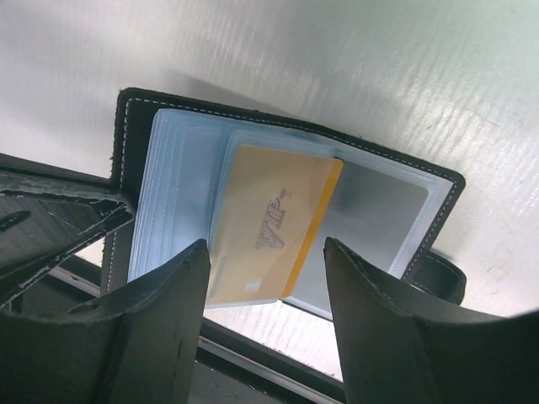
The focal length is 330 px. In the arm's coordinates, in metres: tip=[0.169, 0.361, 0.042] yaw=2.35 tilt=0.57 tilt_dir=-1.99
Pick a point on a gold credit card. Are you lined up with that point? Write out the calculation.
Gold credit card: at (274, 222)
Where the gripper would land: (269, 242)
Error right in the image ≈ 0.003 m
Error up in the image ≈ 0.010 m
Image right, in the arm's axes = (cos(yaw), sin(yaw)) = (cos(2.35), sin(2.35)) = (-0.703, 0.711)
Image up, in the arm's axes = (-sin(yaw), cos(yaw)) = (-0.711, -0.703)
Move = error right × image right + error up × image up = 0.003 × (-0.703, 0.711) + 0.010 × (-0.711, -0.703) = (-0.009, -0.005) m
Goal = tip + move = (0.169, 0.361) + (-0.009, -0.005) = (0.160, 0.356) m
Distance to move = √((-0.009)² + (-0.005)²) = 0.010 m
Lined up (within 0.02 m)? 0.010 < 0.02, so yes
